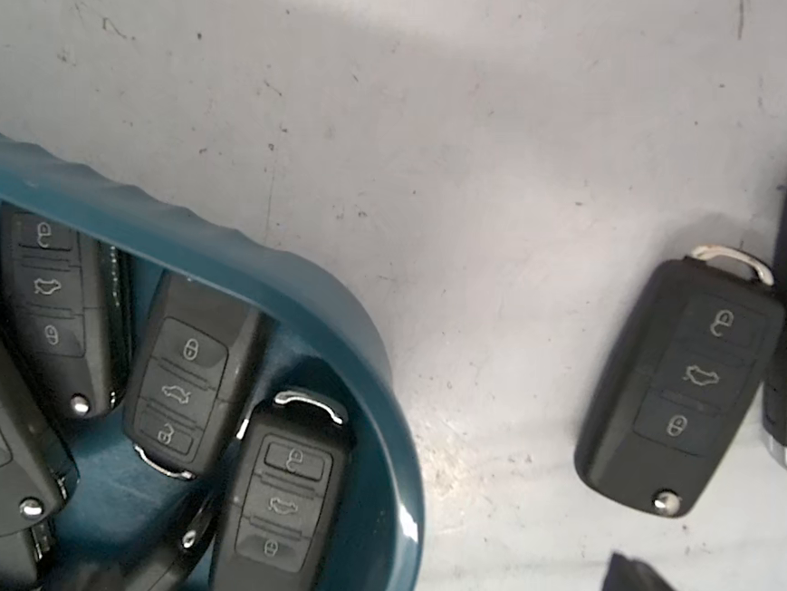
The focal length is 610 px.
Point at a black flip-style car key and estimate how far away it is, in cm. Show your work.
Location: (207, 334)
Opposite edges: (137, 361), (246, 399)
Apparent span = √((246 - 137)² + (399 - 361)²) = 115 px
Physical span ≈ 3.2 cm
Depth = focal length · physical span / apparent span = 610 · 3.2 / 115 = 17.0 cm
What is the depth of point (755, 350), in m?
0.152
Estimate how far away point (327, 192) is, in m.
0.174
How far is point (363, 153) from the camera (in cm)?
17.0
